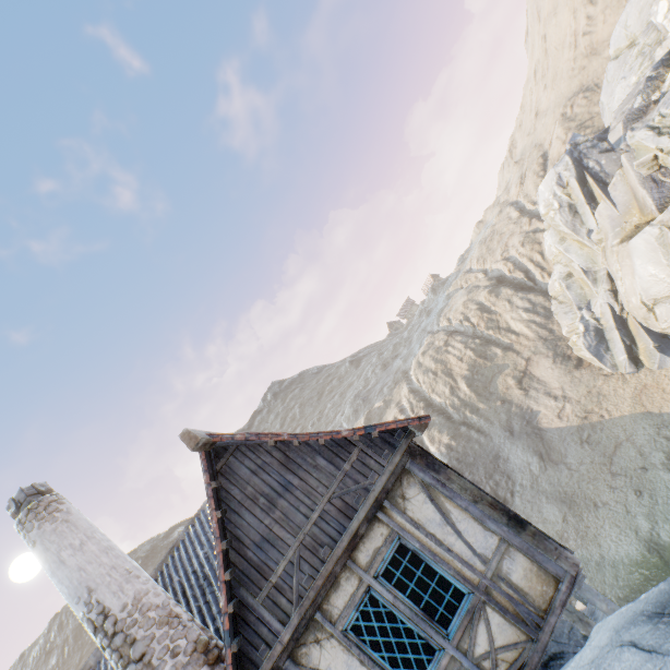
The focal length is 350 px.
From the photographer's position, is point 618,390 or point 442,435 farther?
point 442,435

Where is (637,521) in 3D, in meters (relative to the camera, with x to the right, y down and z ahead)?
(14.79, 9.07, 17.45)

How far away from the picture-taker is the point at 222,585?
5.26 meters

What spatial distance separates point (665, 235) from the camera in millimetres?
20094

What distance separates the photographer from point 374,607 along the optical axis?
17.8 ft

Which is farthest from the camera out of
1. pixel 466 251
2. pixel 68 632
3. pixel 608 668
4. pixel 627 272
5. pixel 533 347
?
pixel 68 632

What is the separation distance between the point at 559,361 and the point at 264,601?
97.8 feet

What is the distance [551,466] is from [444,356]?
2029 centimetres

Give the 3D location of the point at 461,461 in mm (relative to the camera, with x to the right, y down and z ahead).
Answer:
(11039, 11004, 30959)

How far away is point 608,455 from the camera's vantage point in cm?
2094

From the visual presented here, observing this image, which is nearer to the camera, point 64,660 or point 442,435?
point 442,435

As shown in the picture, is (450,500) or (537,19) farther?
(537,19)

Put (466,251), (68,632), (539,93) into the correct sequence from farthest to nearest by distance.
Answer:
(68,632)
(466,251)
(539,93)

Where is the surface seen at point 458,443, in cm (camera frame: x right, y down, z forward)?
(1138, 994, 3245)

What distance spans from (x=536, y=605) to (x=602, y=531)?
60.6 feet

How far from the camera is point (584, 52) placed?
1579 inches

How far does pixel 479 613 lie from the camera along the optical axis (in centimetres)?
530

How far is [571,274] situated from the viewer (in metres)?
29.0

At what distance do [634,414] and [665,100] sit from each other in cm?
1751

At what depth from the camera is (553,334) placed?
1196 inches

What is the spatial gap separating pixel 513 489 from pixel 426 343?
28971mm

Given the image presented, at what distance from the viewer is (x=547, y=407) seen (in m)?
27.4

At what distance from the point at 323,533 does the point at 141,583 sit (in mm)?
2994
